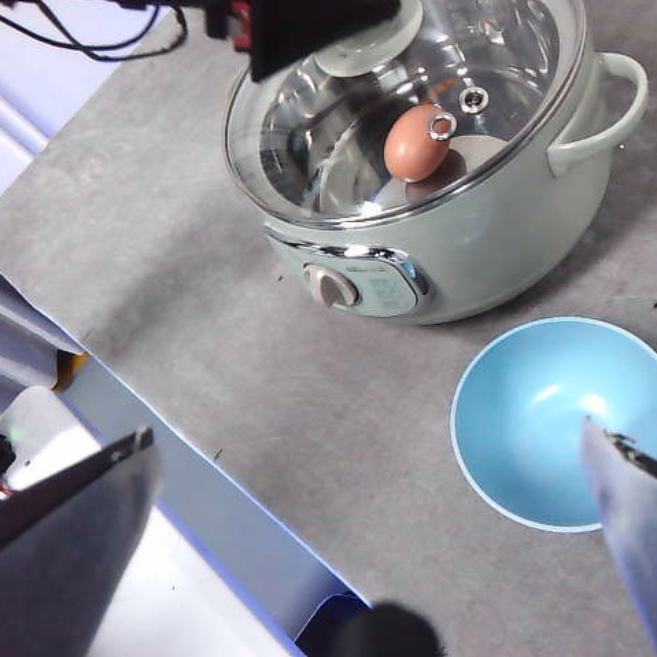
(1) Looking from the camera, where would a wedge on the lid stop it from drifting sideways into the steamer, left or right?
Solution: Right
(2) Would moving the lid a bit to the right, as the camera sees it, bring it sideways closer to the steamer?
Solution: Yes
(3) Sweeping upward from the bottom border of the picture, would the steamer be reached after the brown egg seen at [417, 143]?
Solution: No
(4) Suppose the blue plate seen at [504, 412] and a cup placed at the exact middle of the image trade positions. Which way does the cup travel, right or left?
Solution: Right
